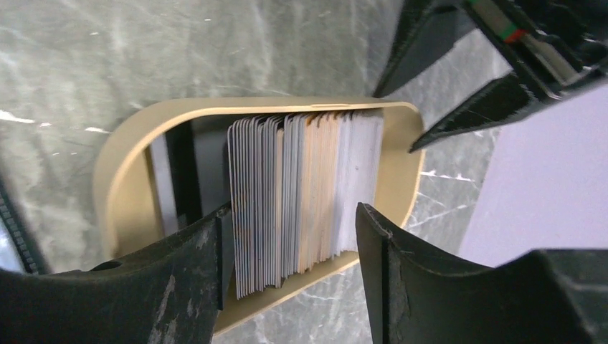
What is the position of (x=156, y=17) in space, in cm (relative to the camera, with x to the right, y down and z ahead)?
(-6.3, -6.3, 12.7)

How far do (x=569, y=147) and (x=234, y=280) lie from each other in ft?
1.42

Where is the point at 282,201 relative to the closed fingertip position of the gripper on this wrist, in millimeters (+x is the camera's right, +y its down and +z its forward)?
(-7, -4, 1)

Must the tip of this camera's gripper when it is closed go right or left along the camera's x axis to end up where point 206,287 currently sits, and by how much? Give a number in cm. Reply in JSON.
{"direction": "left", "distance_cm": 2.8}

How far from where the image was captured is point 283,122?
14.0 centimetres

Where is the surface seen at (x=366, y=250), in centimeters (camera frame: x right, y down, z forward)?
(2.1, 3.0, 11.5)

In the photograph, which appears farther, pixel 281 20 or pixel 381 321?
pixel 281 20

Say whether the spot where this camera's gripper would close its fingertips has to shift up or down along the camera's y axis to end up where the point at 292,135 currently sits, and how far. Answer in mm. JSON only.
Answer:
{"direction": "up", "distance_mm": 35}

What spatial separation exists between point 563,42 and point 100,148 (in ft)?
0.63

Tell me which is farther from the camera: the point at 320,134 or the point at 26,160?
the point at 320,134

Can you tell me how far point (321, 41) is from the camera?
186 mm

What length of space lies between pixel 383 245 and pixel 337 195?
0.274 ft

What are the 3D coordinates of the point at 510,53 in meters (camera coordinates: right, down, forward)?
(0.086, -0.050, 0.132)

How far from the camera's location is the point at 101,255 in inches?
5.47

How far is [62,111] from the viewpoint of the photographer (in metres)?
0.12

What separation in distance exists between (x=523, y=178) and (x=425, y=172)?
0.631ft

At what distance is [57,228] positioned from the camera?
0.12 m

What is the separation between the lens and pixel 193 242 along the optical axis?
9.5 centimetres

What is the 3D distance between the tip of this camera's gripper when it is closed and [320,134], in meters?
0.04

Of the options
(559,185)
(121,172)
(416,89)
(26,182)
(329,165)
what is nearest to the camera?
(121,172)

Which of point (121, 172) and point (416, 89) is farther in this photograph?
point (416, 89)

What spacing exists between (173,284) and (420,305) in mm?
58

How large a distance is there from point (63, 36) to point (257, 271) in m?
0.12

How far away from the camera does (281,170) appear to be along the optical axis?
14.5 centimetres

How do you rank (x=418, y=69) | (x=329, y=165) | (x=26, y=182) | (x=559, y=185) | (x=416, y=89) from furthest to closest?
(x=559, y=185) > (x=416, y=89) > (x=418, y=69) > (x=329, y=165) > (x=26, y=182)

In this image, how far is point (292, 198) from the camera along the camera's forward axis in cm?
15.3

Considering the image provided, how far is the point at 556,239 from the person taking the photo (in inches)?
15.11
